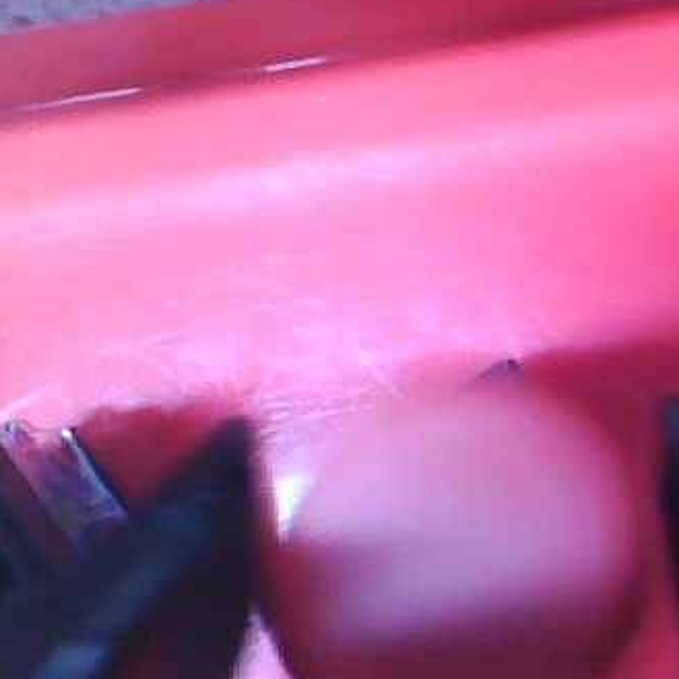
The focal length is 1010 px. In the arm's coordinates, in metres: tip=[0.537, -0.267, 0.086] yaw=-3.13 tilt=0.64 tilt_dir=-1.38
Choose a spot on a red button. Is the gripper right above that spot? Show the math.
Red button: at (455, 550)
Where the gripper would land: (471, 485)
Offset right in the picture ≈ 0.002 m
Offset up in the picture ≈ -0.006 m
Picture right, in the arm's axes = (cos(yaw), sin(yaw)) = (cos(-3.13), sin(-3.13)) = (-1.000, -0.012)
Picture up, in the arm's axes = (-sin(yaw), cos(yaw)) = (0.012, -1.000)
Move = offset right · picture right + offset up · picture up = 0.002 · (-1.000, -0.012) + (-0.006) · (0.012, -1.000) = (-0.002, 0.006) m
Goal = tip + move = (0.537, -0.267) + (-0.002, 0.006) = (0.535, -0.261) m
Distance to move = √((-0.002)² + 0.006²) = 0.006 m
Lined up (within 0.02 m)? 0.006 < 0.02, so yes
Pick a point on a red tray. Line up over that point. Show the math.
Red tray: at (624, 195)
Where the gripper would land: (471, 485)
Offset right in the picture ≈ 0.022 m
Offset up in the picture ≈ 0.047 m
Picture right, in the arm's axes = (cos(yaw), sin(yaw)) = (cos(-3.13), sin(-3.13)) = (-1.000, -0.012)
Picture up, in the arm's axes = (-sin(yaw), cos(yaw)) = (0.012, -1.000)
Move = offset right · picture right + offset up · picture up = 0.022 · (-1.000, -0.012) + 0.047 · (0.012, -1.000) = (-0.021, -0.047) m
Goal = tip + move = (0.537, -0.267) + (-0.021, -0.047) = (0.516, -0.314) m
Distance to move = √((-0.021)² + (-0.047)²) = 0.051 m
Lined up before the move (within 0.02 m)? 0.051 ≥ 0.02, so no
